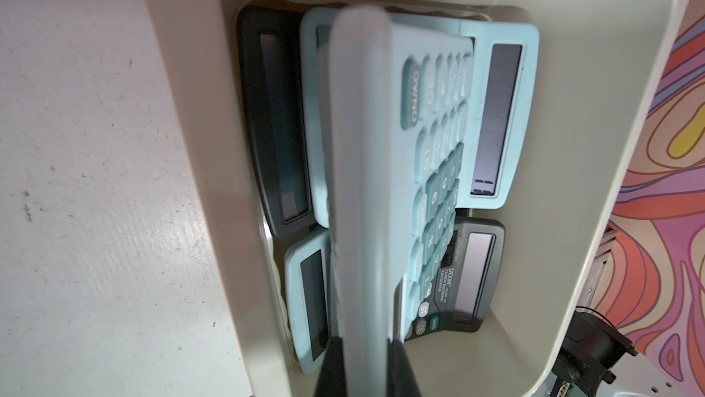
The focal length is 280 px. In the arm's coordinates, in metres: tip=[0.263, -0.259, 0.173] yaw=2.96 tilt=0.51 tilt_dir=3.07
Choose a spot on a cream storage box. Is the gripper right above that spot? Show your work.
Cream storage box: at (569, 167)
Spot straight below the gripper: (302, 217)
Gap right in the image ≈ 0.187 m
Gap up in the image ≈ 0.018 m
Image right, in the arm's axes = (cos(yaw), sin(yaw)) = (cos(2.96), sin(2.96)) = (-0.984, 0.181)
Image up, in the arm's axes = (-sin(yaw), cos(yaw)) = (-0.181, -0.984)
Move = gap right * image right + gap up * image up = 0.187 * (-0.984, 0.181) + 0.018 * (-0.181, -0.984) = (-0.187, 0.016) m
New position = tip + move = (0.263, -0.259) + (-0.187, 0.016) = (0.076, -0.243) m
Length of the move = sqrt((-0.187)^2 + 0.016^2) = 0.188 m
Lined up (within 0.02 m)? 0.188 >= 0.02, so no
